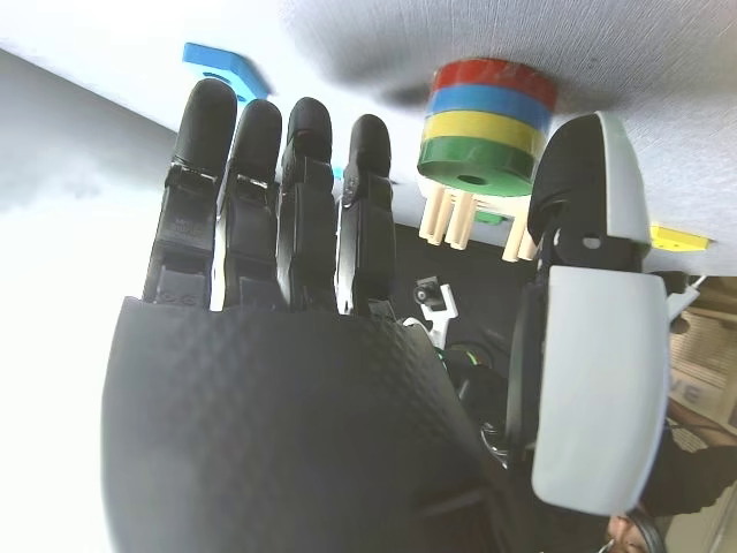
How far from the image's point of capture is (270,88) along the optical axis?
209 millimetres

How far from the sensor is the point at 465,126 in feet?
0.40

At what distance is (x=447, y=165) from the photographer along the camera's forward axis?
0.13 metres

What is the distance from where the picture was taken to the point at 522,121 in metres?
0.12

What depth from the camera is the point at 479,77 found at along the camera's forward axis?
12.1cm

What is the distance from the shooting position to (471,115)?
12.2 cm
